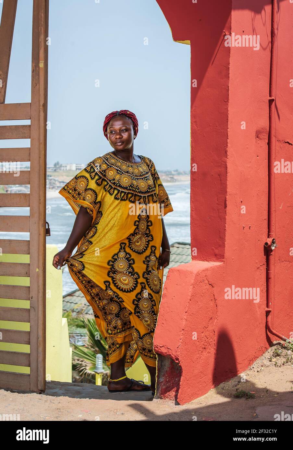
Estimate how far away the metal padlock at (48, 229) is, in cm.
412.5
